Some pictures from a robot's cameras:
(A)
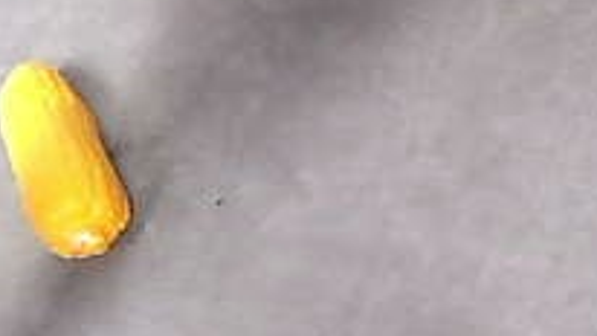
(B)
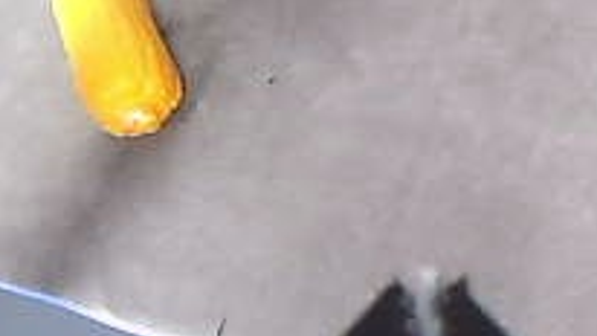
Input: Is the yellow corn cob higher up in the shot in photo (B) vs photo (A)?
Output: yes
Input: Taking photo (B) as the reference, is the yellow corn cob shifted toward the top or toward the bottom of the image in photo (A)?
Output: toward the bottom
